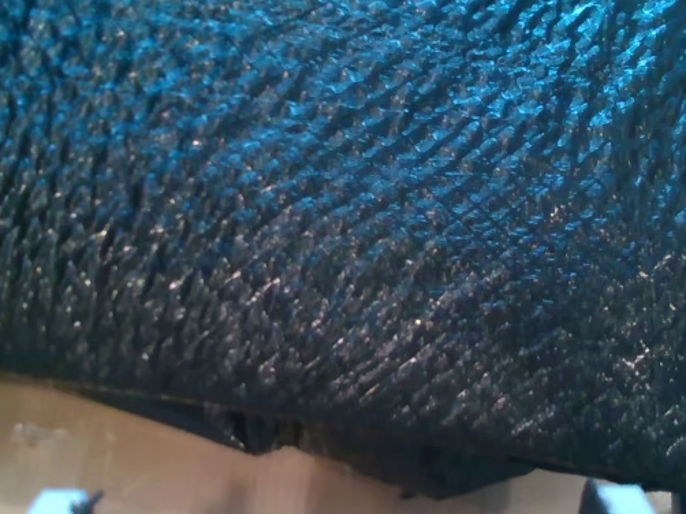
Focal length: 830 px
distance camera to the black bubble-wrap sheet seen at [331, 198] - 25.2 cm
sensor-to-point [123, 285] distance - 23.8 cm
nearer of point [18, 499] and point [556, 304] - point [556, 304]
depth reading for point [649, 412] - 24.4 cm
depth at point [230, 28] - 27.7 cm
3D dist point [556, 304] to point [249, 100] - 11.4 cm
